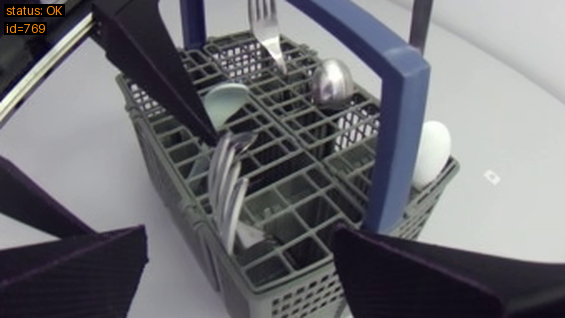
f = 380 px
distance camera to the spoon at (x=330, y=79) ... 0.239 m
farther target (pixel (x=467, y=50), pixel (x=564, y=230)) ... pixel (x=467, y=50)
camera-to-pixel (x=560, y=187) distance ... 0.358 m
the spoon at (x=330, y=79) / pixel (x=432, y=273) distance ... 0.189 m
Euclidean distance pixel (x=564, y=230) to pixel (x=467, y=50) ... 0.361 m
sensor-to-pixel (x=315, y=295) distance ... 0.192 m
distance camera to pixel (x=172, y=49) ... 0.158 m
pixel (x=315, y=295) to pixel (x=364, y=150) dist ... 0.089 m
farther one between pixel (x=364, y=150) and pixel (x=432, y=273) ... pixel (x=364, y=150)
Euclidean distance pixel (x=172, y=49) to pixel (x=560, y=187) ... 0.436 m
